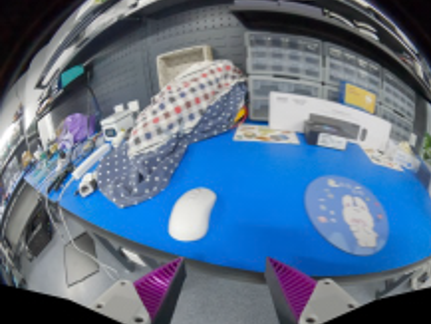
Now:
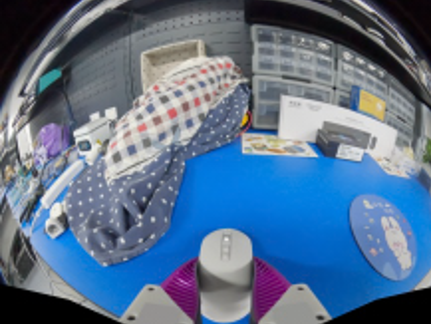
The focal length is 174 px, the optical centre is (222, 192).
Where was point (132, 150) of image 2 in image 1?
[148, 136]
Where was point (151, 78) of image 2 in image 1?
[167, 77]
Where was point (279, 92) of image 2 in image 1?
[269, 89]
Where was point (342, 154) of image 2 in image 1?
[323, 142]
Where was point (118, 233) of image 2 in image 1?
[133, 188]
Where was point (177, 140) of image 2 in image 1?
[182, 129]
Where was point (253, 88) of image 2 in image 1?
[248, 86]
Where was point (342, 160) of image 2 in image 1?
[324, 147]
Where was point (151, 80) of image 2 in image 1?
[167, 79]
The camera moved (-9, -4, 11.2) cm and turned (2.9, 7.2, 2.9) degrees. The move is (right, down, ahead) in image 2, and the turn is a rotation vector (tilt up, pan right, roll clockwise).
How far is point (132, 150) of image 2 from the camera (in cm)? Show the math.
Same point in image 1: (148, 136)
Lens distortion: too large to triangulate
Depth by eye ~ 31.3 cm
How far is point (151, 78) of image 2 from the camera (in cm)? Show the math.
Same point in image 1: (167, 77)
Lens distortion: too large to triangulate
Depth by eye ~ 57.0 cm
